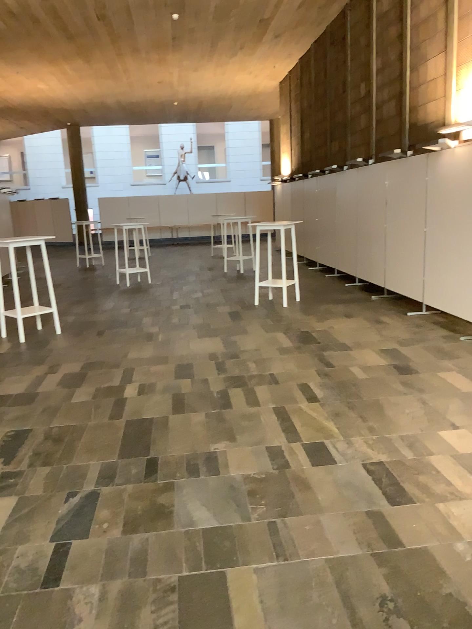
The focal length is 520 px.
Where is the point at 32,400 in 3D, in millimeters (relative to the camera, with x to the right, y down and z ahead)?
(-1600, 733, 4125)

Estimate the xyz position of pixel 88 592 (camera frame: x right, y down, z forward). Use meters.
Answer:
(-0.57, 1.12, 2.06)

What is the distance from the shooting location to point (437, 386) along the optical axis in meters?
4.05

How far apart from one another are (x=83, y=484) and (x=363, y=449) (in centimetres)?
162

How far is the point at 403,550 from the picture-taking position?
7.25 feet

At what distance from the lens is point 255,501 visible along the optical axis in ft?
8.60

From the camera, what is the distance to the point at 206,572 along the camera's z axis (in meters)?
2.12

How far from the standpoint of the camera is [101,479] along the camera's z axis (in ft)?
9.52

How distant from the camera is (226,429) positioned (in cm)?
346

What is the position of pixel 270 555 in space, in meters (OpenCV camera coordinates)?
(0.15, 1.05, 2.21)

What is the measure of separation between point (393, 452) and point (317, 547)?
1.01 m

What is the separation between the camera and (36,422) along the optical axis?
12.2 feet

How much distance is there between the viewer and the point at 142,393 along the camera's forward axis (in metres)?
4.18

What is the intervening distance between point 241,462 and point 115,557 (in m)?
0.97

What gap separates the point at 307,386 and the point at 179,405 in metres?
1.04

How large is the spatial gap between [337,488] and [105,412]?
6.09ft

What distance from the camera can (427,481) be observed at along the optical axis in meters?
2.73
